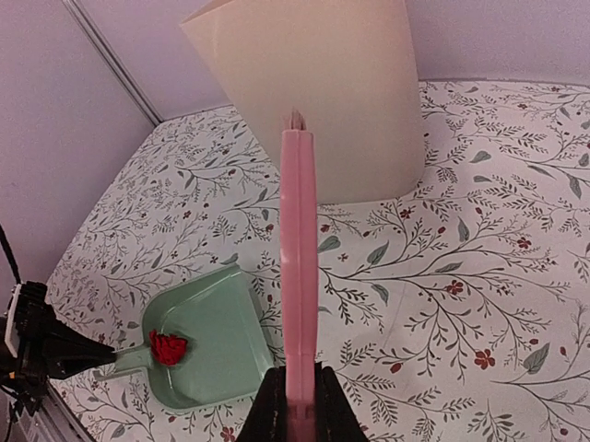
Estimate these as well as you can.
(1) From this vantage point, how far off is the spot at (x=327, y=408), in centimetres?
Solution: About 6.7 centimetres.
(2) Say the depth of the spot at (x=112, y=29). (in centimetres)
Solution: About 63.7 centimetres.
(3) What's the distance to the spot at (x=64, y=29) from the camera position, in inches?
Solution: About 23.0 inches.
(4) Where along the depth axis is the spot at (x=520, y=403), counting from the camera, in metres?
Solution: About 0.180 metres.
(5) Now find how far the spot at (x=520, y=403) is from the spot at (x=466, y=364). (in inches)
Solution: About 2.5 inches.
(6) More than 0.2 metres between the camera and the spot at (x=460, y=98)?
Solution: Yes.
